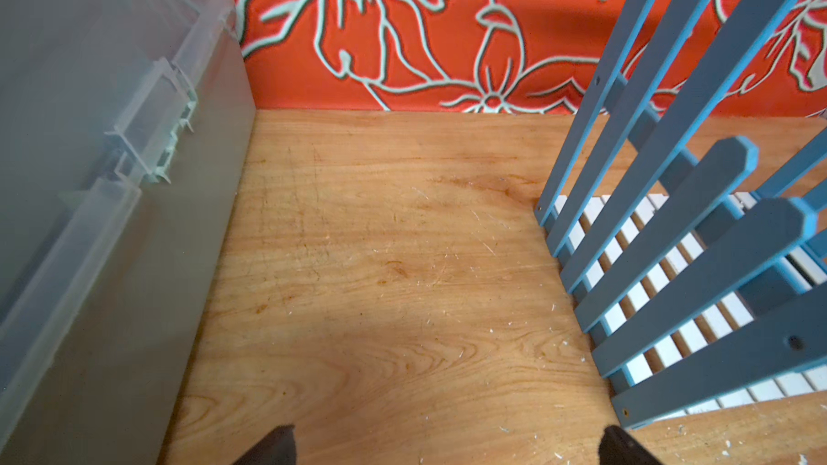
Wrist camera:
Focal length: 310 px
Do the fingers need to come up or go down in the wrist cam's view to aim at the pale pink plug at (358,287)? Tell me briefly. I can't answer that: there isn't a pale pink plug in the photo.
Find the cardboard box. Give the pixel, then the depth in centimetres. I don't see any cardboard box in this image.
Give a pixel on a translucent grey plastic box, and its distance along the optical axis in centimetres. (95,284), 13.4cm
